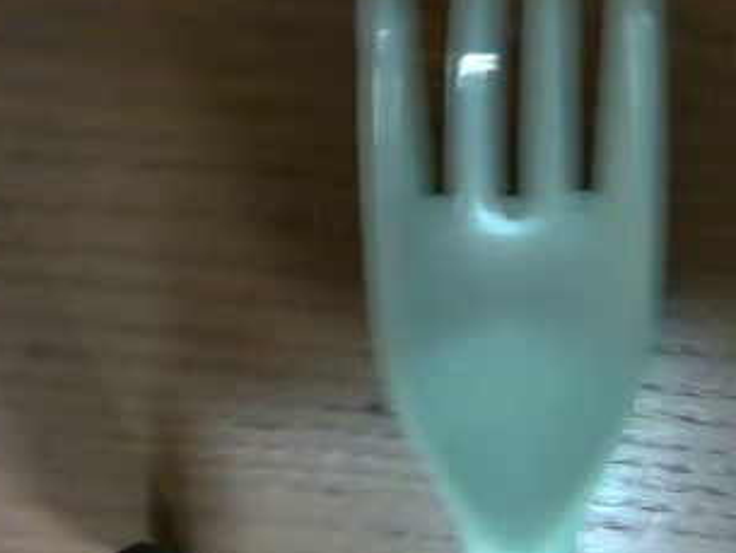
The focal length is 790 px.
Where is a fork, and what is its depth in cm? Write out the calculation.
Location: (512, 281)
Endpoints: (372, 321), (652, 321)
Size in pixels = 652 − 372 = 280 px
True size ≈ 2.7 cm
Distance = focal length × true size / size in pixels = 790 × 2.7 / 280 = 7.6 cm
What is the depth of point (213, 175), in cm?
7.2
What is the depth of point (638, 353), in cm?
7.5
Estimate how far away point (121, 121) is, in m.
0.070
